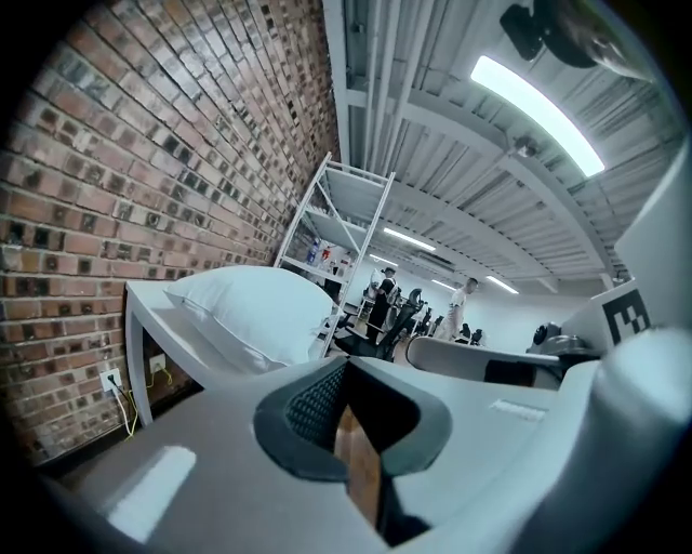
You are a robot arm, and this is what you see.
Query: How far is the surface at (x=466, y=263) located from the surface at (x=437, y=170) (cm)? Answer in JSON.
Result: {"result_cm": 307}
Query: How far is the surface at (x=310, y=166) located from the surface at (x=341, y=129) (cm)? Answer in JSON.
Result: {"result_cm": 64}
Query: How far is the surface at (x=357, y=345) located from the surface at (x=332, y=351) (cm)? Answer in JSON.
Result: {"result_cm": 91}
Query: What's the camera depth reading for the surface at (x=310, y=166) (cm)? Answer in JSON.
Result: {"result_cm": 118}
Query: I want to know how far the surface at (x=466, y=263) is from the camera. In cm, please. Answer in JSON.
Result: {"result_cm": 390}
Query: Guess how far the surface at (x=341, y=129) is from the lens. In cm, please. Answer in JSON.
Result: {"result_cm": 132}
Query: I'd like the distance from the camera to the surface at (x=332, y=351). In cm, please. Answer in JSON.
Result: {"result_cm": 218}
Query: What's the distance to the surface at (x=437, y=170) from the camera position (cm)? Answer in JSON.
Result: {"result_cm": 193}
